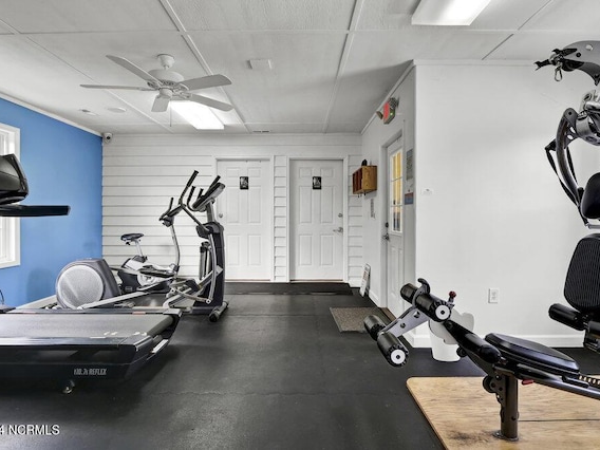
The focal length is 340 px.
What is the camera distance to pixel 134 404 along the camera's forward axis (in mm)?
2086

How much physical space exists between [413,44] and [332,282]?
384 centimetres

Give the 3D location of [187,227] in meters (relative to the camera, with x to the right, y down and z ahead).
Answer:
(-1.84, 0.04, 5.53)

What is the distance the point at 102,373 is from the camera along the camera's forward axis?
85.1 inches

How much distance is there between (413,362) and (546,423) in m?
0.96

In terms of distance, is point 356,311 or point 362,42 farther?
point 356,311

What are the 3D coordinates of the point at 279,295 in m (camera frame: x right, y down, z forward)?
(-0.30, 1.01, 4.84)

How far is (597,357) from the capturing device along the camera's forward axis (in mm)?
2736

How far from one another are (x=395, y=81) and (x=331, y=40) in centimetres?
108

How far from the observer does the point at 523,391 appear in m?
2.16

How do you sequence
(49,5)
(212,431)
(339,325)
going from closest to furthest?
(212,431)
(49,5)
(339,325)

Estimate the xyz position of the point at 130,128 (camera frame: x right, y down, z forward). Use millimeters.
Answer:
(-2604, -1486, 5189)

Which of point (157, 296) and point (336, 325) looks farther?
point (157, 296)

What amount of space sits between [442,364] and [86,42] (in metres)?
3.77

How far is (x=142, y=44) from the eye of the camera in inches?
105

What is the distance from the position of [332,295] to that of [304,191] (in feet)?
5.99

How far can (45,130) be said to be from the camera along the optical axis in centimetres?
437

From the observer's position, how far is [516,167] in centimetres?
292

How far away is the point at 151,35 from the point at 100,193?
3.82 metres

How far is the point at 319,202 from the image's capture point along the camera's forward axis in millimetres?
5692

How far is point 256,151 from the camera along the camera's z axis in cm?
558

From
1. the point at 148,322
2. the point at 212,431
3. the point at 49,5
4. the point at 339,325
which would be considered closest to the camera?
the point at 212,431

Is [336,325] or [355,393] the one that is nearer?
[355,393]
